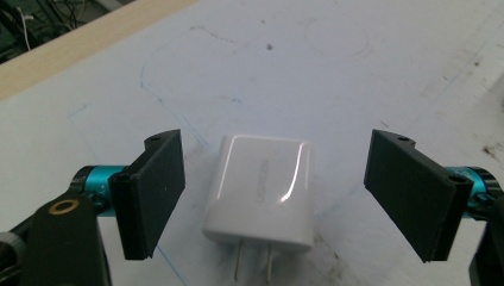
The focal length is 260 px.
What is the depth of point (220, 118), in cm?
16.5
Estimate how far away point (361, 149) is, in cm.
14.9
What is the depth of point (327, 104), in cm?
16.8
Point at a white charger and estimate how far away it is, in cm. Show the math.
Pixel: (259, 210)
Edges: (208, 204), (313, 212)
Size in the image = √((313 - 208)² + (212 - 204)²) = 105 px
True size ≈ 4.4 cm
Depth = focal length · true size / size in the image = 260 · 4.4 / 105 = 10.9 cm
